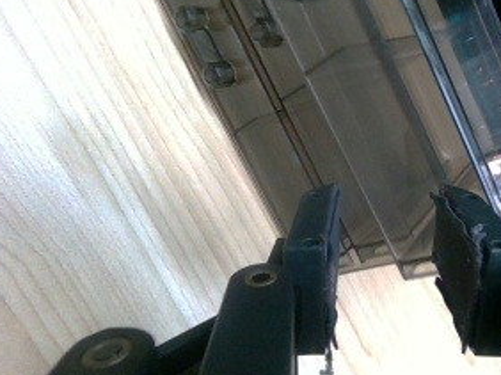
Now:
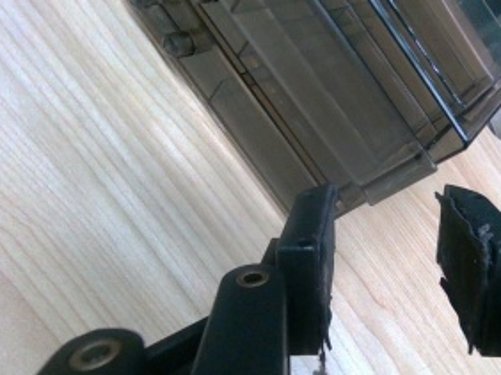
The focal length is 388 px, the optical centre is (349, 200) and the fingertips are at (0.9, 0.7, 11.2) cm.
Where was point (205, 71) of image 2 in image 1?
[239, 105]
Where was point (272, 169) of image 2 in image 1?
[290, 212]
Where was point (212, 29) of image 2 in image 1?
[258, 65]
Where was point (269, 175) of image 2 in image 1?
[283, 214]
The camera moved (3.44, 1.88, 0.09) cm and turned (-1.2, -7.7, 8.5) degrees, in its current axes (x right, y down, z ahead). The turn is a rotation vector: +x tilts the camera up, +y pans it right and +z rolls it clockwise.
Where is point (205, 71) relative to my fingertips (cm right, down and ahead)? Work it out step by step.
Match in image 1: (239, 105)
Lens distortion: small
With the camera's turn undone = (239, 105) rotated by (1.2, 7.7, -8.5) degrees = (280, 113)
Disparity in x = 280 - 205 = 75 px
Pixels from centre = 280 - 349 = -69 px
Depth = (focal length * move right - pixels from centre * move ahead) / disparity = (388 * 3.44 - (-69) * 0.09) / 75 = (1334.72 - (-6.21)) / 75 = 1340.93 / 75 = 17.9 cm
Right of the camera = (x - centre x) * depth / focal length = (205 - 349) * 17.9 / 388 = -6.6 cm
Down from the camera = (y - centre y) * depth / focal length = (71 - 200) * 17.9 / 388 = -6.0 cm
From the fingertips = (right, down, depth) - fingertips = (-6.6, -6.0, 17.9) - (0.9, 0.7, 11.2) = (-7.5, -6.7, 6.7) cm
Would the fingertips close on that exact spot? no
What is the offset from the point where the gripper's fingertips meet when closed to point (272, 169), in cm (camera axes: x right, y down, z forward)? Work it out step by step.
Match in image 1: (290, 212)
Lens distortion: small
With the camera's turn undone = (290, 212) rotated by (1.2, 7.7, -8.5) degrees = (344, 208)
Disparity in x = 344 - 272 = 72 px
Pixels from centre = 344 - 349 = -5 px
Depth = (focal length * move right - pixels from centre * move ahead) / disparity = (388 * 3.44 - (-5) * 0.09) / 72 = (1334.72 - (-0.45)) / 72 = 1335.17 / 72 = 18.5 cm
Right of the camera = (x - centre x) * depth / focal length = (272 - 349) * 18.5 / 388 = -3.7 cm
Down from the camera = (y - centre y) * depth / focal length = (169 - 200) * 18.5 / 388 = -1.5 cm
From the fingertips = (right, down, depth) - fingertips = (-3.7, -1.5, 18.5) - (0.9, 0.7, 11.2) = (-4.6, -2.2, 7.3) cm
Would the fingertips close on that exact spot? no
